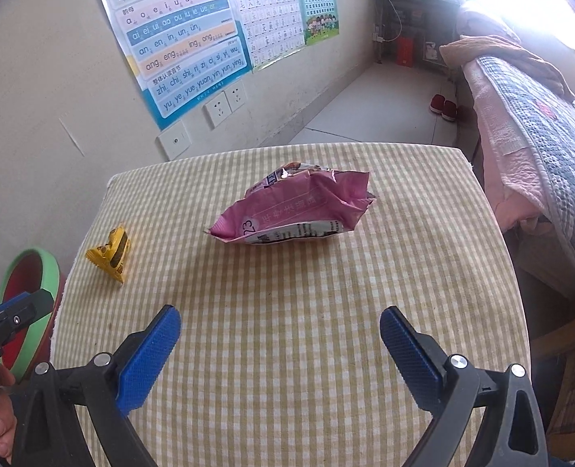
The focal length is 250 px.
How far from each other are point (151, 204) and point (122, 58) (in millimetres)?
401

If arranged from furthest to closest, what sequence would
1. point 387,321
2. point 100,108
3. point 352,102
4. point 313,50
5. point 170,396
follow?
point 352,102, point 313,50, point 100,108, point 170,396, point 387,321

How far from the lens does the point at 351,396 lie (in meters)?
0.147

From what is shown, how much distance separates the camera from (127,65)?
373mm

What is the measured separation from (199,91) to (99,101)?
0.967 feet

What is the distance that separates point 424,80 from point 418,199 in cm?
188.0

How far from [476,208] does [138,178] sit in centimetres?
46.4

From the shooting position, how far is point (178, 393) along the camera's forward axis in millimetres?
159

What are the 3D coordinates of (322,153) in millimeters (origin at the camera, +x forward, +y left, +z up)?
(293, -44, 98)

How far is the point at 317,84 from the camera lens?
109.4cm

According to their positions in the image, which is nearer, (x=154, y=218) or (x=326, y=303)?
(x=326, y=303)

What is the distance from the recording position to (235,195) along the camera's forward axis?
27.5 cm

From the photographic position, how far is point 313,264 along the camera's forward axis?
212 mm

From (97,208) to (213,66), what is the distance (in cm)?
50.0

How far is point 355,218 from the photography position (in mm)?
193

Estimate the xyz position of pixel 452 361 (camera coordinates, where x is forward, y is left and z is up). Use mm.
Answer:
(61, -55, -42)

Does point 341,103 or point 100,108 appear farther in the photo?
point 341,103

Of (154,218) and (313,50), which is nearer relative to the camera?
(154,218)

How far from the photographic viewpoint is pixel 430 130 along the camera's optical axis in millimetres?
1025

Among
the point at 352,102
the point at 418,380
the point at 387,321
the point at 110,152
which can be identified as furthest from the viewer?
the point at 352,102

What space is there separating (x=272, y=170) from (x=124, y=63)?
1.528 ft

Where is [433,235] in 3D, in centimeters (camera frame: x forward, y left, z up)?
(20.9, -14.0, -0.1)

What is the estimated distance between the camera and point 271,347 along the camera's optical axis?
17.7 centimetres
